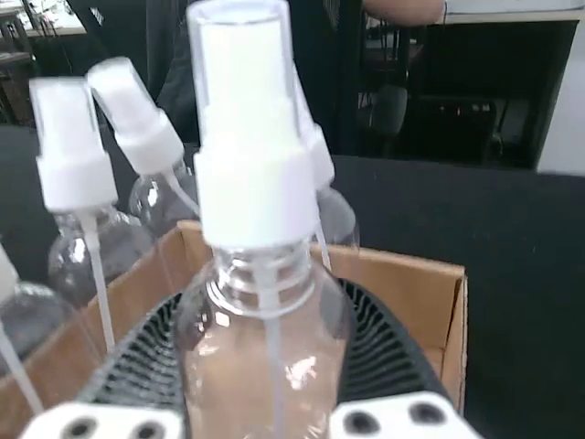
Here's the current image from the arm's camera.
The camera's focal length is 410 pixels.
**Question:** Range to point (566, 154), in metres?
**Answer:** 1.543 metres, roughly.

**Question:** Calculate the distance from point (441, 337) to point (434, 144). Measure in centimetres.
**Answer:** It's about 158.8 centimetres.

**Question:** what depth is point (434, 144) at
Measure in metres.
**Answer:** Around 1.671 metres.

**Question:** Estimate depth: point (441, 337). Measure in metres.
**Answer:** I'd say 0.209 metres.

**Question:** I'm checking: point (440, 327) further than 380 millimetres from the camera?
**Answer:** No.

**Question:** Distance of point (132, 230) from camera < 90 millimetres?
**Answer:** No.

